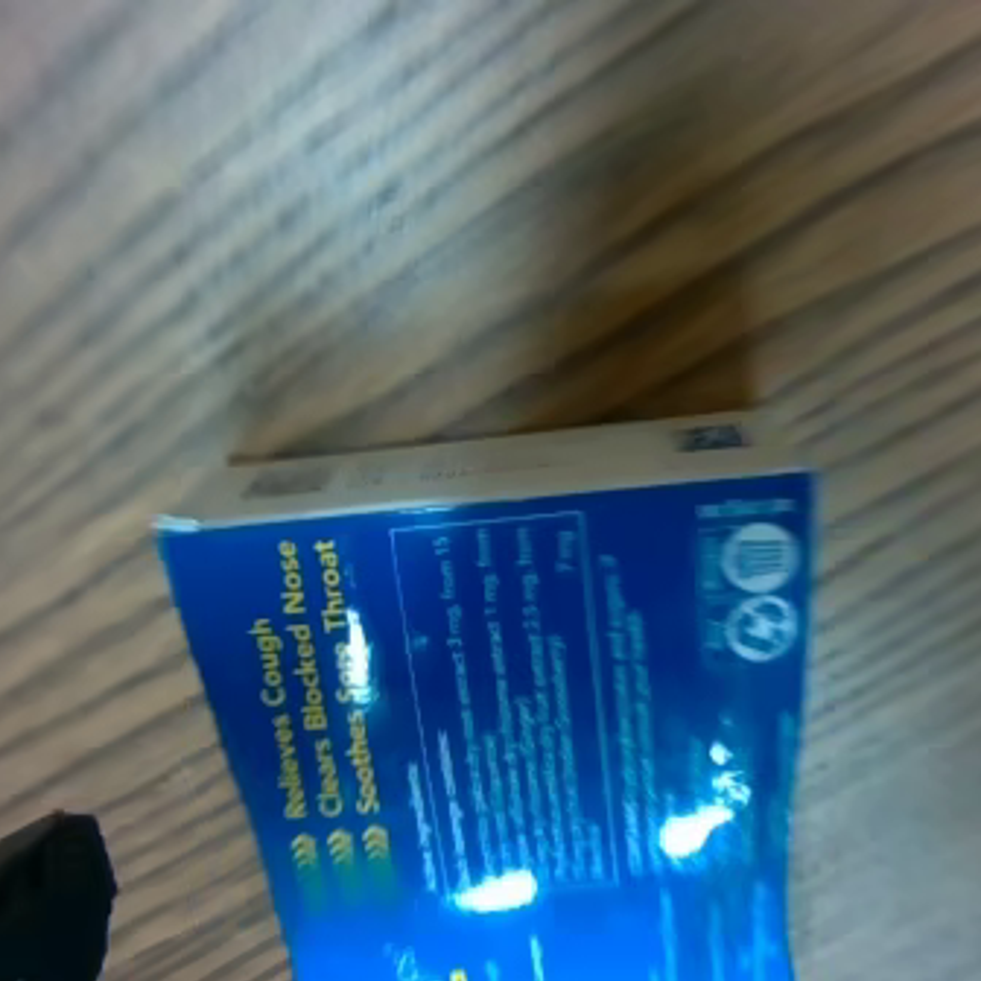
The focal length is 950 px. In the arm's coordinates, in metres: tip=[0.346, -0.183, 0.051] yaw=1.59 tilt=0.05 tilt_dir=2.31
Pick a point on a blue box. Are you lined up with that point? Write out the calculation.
Blue box: pixel (491, 614)
Where the gripper would land: (537, 701)
Gap right in the image: about -0.006 m
Gap up in the image: about 0.012 m
Image right, in the arm's axes = (cos(yaw), sin(yaw)) = (cos(1.59), sin(1.59)) = (-0.019, 1.000)
Image up, in the arm's axes = (-sin(yaw), cos(yaw)) = (-1.000, -0.019)
Move = gap right * image right + gap up * image up = -0.006 * (-0.019, 1.000) + 0.012 * (-1.000, -0.019) = (-0.012, -0.006) m
Target = tip + move = (0.346, -0.183) + (-0.012, -0.006) = (0.334, -0.189) m
Length of the move = sqrt((-0.012)^2 + (-0.006)^2) = 0.013 m
Lined up (within 0.02 m)? 0.013 < 0.02, so yes
